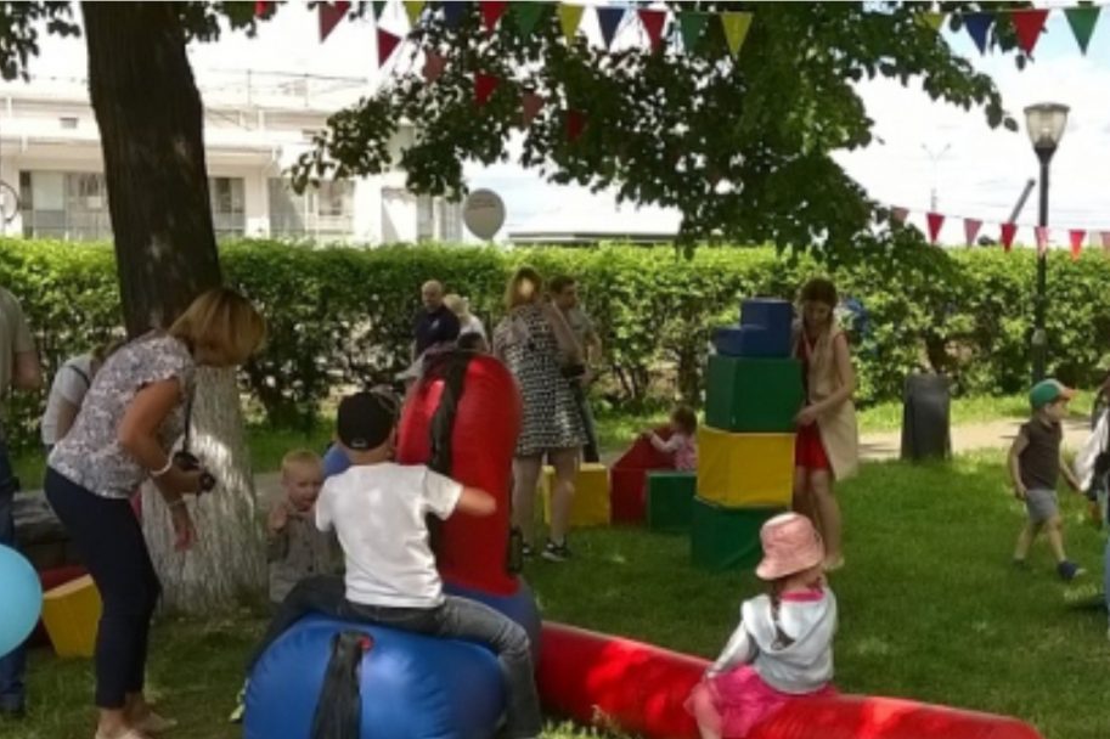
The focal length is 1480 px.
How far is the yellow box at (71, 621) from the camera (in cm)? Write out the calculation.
Opposite edges: (72, 579), (72, 658)
True size ≈ 34.5 cm
Size in the image = 658 - 579 = 79 px
Distance from the camera = focal length · true size / size in the image = 1480 · 34.5 / 79 = 646.3 cm
